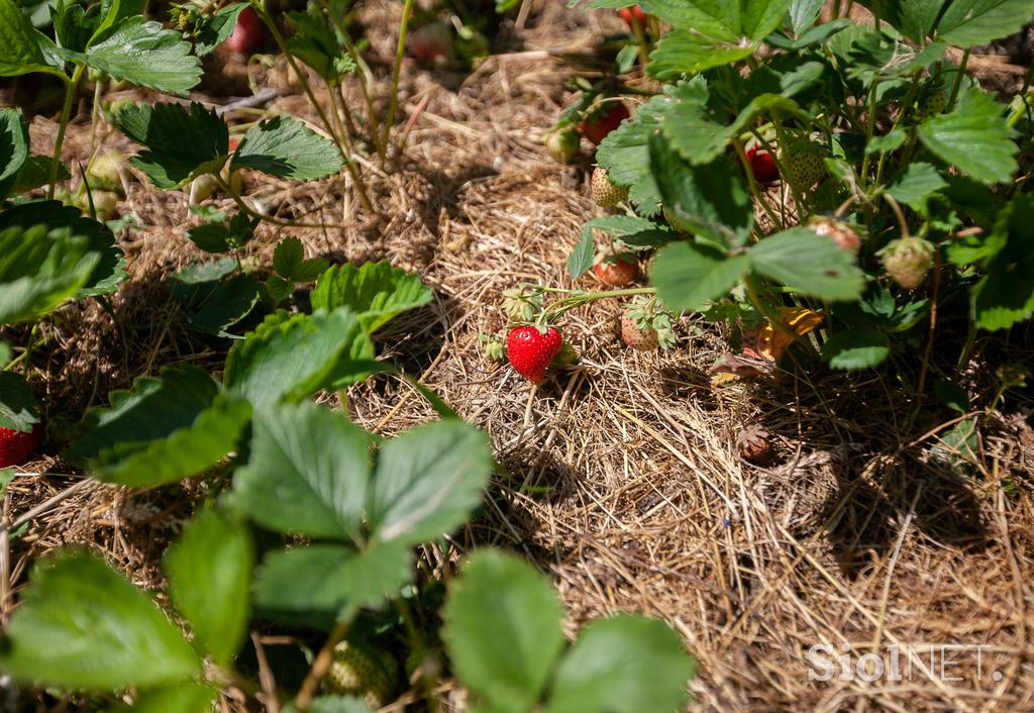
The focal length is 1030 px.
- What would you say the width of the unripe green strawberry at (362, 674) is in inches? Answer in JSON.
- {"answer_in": 1.0}
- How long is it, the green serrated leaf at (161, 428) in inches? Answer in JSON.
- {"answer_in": 2.9}
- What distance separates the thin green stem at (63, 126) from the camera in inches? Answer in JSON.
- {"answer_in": 20.3}
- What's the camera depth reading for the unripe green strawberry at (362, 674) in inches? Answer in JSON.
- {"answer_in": 15.9}
